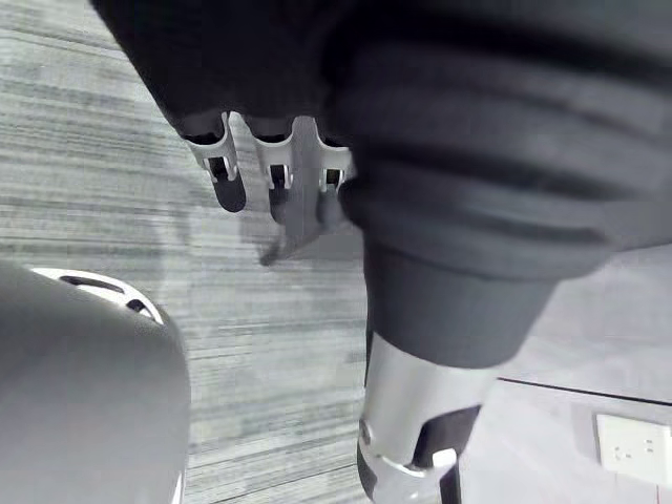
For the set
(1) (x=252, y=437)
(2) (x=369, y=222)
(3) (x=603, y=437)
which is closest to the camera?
(2) (x=369, y=222)

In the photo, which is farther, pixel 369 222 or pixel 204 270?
pixel 204 270

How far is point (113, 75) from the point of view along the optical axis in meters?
0.581

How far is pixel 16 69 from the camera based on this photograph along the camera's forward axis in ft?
1.696

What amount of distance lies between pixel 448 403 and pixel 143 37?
10.3cm

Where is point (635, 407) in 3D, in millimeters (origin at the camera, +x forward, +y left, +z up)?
(462, -425, -218)

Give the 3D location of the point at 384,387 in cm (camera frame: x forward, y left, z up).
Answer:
(8.1, -1.0, -3.3)

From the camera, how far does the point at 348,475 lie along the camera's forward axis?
0.690 m

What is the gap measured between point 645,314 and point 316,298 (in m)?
0.562

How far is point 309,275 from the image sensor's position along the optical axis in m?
0.713

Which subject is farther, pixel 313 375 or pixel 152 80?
pixel 313 375

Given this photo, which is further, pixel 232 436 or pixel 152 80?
pixel 232 436

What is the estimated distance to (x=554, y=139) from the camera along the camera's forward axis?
0.044 metres

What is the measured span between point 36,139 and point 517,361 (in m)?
0.950

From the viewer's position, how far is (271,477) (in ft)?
2.009

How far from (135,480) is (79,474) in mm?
34

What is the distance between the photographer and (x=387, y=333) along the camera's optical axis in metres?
0.077

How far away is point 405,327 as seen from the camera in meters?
0.072

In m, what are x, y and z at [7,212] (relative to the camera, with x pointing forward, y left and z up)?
(0.488, 0.529, 0.073)

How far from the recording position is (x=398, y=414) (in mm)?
78

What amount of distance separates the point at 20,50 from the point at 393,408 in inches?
32.22

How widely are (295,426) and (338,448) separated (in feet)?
0.387

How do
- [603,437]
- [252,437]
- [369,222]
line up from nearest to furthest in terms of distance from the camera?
[369,222] → [603,437] → [252,437]
